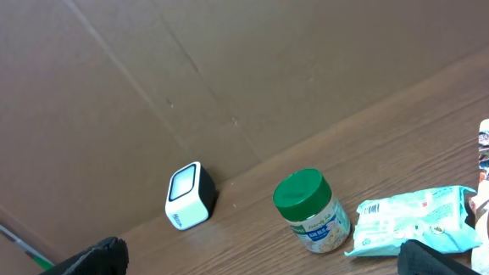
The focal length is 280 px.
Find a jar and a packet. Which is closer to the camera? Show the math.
Jar: pixel (309, 207), depth: about 29.7 cm
Packet: pixel (422, 216), depth: about 26.9 cm
Comparison: 26.9 < 29.7
Closer: packet
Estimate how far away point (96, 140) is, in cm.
67.6
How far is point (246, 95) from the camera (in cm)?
59.9
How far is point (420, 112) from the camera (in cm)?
46.3
